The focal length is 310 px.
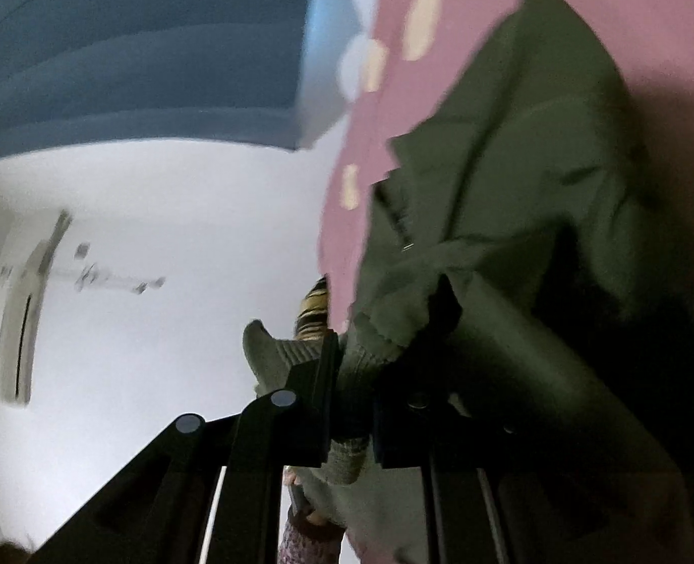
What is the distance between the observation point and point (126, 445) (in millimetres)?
1005

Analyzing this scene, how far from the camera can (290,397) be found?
0.080 m

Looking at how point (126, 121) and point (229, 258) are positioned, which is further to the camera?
point (229, 258)

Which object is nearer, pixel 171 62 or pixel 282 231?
pixel 171 62

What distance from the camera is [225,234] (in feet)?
4.758

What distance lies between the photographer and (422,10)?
252 millimetres

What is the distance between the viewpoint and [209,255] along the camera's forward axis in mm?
1403

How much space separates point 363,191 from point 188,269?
1.129 metres

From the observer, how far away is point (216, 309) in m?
1.328

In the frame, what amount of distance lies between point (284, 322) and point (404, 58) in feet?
3.997

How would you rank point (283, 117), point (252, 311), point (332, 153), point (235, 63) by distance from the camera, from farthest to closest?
1. point (252, 311)
2. point (332, 153)
3. point (283, 117)
4. point (235, 63)

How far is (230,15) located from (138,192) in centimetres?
102.9

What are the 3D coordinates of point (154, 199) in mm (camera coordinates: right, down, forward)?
(-909, -374, 1230)

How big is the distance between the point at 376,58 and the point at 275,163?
2.308 feet

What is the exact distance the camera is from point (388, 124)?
0.408 metres

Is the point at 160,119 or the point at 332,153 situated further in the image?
the point at 332,153

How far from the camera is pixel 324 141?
0.962 metres

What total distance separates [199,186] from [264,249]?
44.7 centimetres

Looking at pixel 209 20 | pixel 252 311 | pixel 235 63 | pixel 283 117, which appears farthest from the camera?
pixel 252 311

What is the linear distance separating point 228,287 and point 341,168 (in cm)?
85.6

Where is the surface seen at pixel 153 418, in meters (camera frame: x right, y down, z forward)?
(-0.847, 0.611, 1.083)

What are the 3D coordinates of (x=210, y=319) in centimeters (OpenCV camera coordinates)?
(-61.5, 17.5, 130.6)

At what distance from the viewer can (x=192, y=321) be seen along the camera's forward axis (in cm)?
128.0
